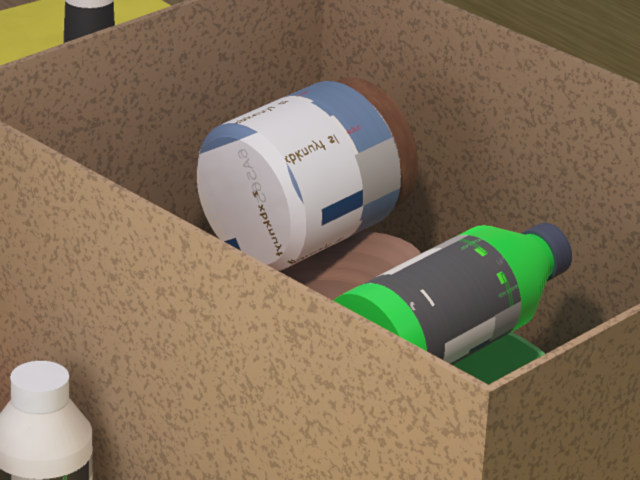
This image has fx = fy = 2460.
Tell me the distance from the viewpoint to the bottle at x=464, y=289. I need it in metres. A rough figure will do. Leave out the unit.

1.3

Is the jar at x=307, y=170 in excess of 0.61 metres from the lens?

Yep.

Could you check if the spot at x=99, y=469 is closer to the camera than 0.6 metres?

Nope.

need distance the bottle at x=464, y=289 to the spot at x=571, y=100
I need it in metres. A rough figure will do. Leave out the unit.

0.2

